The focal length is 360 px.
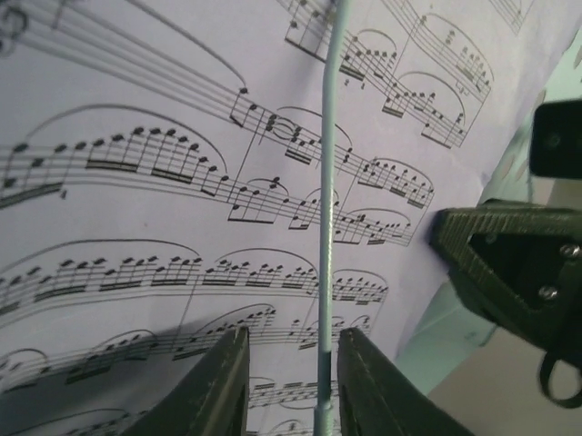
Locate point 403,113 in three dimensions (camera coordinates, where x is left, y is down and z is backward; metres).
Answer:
(-0.037, -0.035, -0.116)

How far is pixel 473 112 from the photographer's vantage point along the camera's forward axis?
137 mm

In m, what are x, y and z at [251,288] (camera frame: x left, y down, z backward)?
(0.011, 0.019, -0.105)

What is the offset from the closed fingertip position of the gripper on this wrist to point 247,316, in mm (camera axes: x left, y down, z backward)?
(13, -6, -13)

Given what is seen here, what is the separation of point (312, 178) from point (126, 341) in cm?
6.4

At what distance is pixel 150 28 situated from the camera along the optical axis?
0.063 m

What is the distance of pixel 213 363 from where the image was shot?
0.071 m

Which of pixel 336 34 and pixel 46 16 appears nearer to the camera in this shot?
pixel 46 16

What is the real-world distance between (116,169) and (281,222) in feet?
0.154

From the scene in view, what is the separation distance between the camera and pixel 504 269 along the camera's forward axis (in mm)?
173

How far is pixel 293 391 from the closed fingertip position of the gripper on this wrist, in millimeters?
52

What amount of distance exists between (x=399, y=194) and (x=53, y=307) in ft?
0.362

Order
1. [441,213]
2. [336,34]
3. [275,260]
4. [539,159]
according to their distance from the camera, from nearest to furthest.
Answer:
[336,34] → [275,260] → [441,213] → [539,159]

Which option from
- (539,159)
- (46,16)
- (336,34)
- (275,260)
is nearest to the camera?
(46,16)

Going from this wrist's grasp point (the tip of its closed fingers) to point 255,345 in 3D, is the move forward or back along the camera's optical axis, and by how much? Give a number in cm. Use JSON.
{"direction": "forward", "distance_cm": 1.9}

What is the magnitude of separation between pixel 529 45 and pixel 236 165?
0.137 m

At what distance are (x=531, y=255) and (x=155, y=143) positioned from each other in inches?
6.78

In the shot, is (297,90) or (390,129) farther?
(390,129)

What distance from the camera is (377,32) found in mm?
97

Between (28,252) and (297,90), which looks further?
(297,90)

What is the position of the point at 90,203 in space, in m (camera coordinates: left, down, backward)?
(0.039, -0.004, -0.069)

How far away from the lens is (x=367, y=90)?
104mm

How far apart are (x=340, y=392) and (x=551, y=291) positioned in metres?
0.124

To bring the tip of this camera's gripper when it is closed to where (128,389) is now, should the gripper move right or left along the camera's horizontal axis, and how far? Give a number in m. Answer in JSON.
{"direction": "left", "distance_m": 0.042}

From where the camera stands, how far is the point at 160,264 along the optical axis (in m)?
0.083

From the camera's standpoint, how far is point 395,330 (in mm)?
165

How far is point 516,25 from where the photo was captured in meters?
0.132
